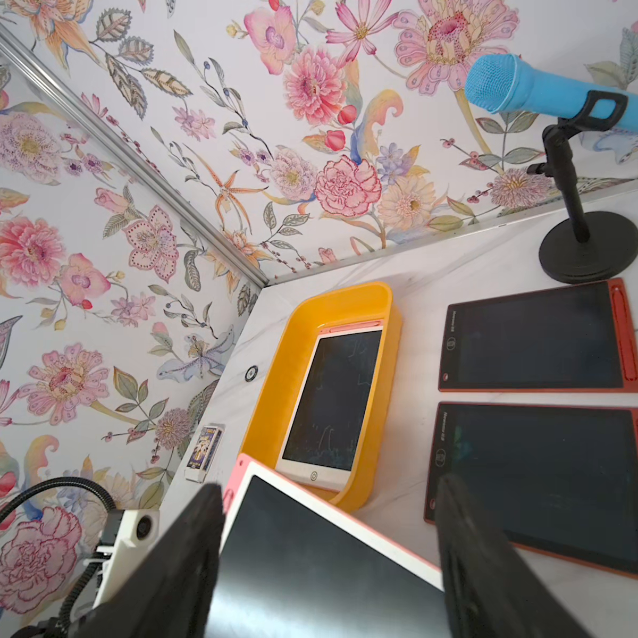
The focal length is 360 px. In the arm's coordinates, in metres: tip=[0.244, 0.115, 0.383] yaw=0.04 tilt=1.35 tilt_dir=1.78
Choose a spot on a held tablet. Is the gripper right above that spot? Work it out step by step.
Held tablet: pixel (319, 553)
Spot straight below the gripper: below the picture
Offset right in the picture ≈ -0.134 m
Offset up in the picture ≈ 0.048 m
Picture right, in the arm's axes = (cos(yaw), sin(yaw)) = (cos(0.04), sin(0.04)) = (0.999, 0.040)
Picture up, in the arm's axes = (-sin(yaw), cos(yaw)) = (-0.040, 0.999)
Move = offset right · picture right + offset up · picture up = -0.134 · (0.999, 0.040) + 0.048 · (-0.040, 0.999) = (-0.136, 0.043) m
New position = tip + move = (0.244, 0.115) + (-0.136, 0.043) = (0.108, 0.158) m
Distance to move = √((-0.136)² + 0.043²) = 0.143 m
Lined up (within 0.02 m)? 0.143 ≥ 0.02, so no
